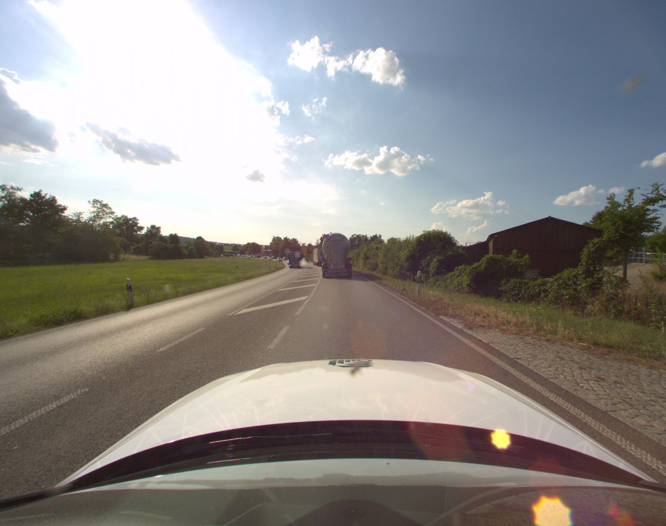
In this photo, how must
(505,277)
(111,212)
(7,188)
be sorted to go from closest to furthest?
(505,277) < (7,188) < (111,212)

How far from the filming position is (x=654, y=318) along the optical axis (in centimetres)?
579

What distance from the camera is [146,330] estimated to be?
250 inches

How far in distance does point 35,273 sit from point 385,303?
132ft

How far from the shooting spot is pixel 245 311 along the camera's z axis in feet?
27.2

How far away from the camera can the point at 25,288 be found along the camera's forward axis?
63.8ft

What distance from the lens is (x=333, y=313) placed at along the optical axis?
7613 mm

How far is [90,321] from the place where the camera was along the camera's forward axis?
7.75 metres

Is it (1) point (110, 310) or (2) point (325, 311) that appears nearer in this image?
(2) point (325, 311)

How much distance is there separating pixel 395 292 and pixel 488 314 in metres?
5.85

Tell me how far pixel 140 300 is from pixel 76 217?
224 feet

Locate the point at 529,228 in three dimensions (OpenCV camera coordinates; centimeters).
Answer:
(2506, -440, 3257)

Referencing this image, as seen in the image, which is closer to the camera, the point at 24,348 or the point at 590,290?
the point at 24,348

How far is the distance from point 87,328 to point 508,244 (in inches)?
1563

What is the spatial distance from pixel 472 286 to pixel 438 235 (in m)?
6.89

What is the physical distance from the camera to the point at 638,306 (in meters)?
6.27

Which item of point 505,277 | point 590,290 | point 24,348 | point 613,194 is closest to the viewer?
point 24,348

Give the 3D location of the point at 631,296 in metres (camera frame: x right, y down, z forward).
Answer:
(7.57, 0.85, 6.37)

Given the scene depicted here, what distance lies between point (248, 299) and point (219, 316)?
3.18 metres

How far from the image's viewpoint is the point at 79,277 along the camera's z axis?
27.4 m

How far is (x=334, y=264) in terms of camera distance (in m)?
22.2

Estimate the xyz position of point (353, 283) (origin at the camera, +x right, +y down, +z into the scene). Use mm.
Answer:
(1402, 1288, 17217)
